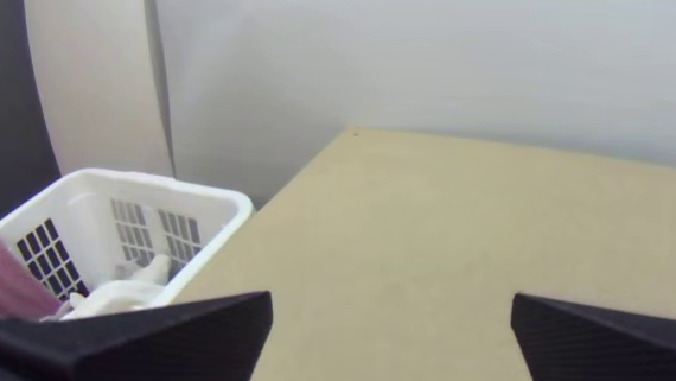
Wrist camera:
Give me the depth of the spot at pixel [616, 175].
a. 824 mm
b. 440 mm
b
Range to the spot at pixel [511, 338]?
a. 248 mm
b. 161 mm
a
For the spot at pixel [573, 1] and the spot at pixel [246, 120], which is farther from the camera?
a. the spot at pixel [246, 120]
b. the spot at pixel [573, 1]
a
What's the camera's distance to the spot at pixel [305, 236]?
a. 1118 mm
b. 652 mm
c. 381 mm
c
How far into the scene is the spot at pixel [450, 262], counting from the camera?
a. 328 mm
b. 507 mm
a
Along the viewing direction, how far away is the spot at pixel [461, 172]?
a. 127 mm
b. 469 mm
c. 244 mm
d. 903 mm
b
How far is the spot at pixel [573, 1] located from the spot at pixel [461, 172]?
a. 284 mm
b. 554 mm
a
